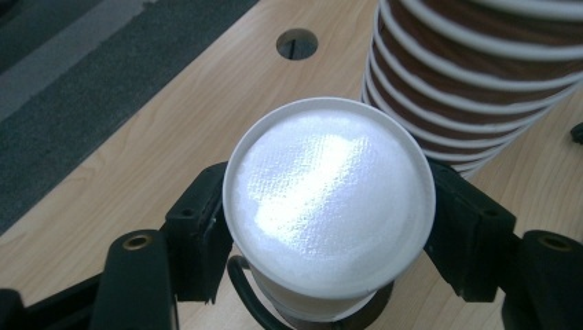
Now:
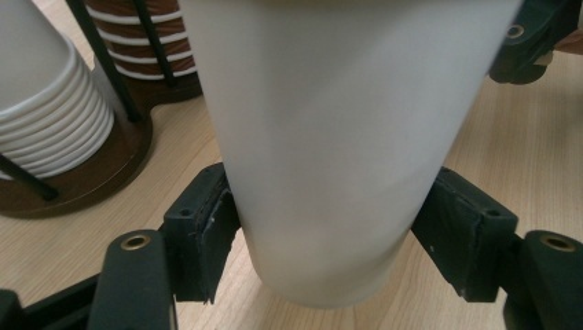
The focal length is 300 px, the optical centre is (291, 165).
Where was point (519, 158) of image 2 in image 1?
out of view
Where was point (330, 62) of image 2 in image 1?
out of view
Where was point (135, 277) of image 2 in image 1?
on the gripper
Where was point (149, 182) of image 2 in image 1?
[396, 314]
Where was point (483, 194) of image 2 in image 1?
on the gripper
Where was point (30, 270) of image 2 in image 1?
out of view
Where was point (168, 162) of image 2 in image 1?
[408, 296]
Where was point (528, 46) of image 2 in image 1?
out of view
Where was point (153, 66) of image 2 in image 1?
hidden
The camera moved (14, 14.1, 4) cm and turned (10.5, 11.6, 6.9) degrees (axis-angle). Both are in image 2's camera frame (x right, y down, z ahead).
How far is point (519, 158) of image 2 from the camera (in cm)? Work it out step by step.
In image 1: out of view, so can't triangulate
Depth by eye ≈ 21.0 cm
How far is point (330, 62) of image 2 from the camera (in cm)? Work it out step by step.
In image 1: out of view, so can't triangulate
Depth by eye ≈ 4.1 cm
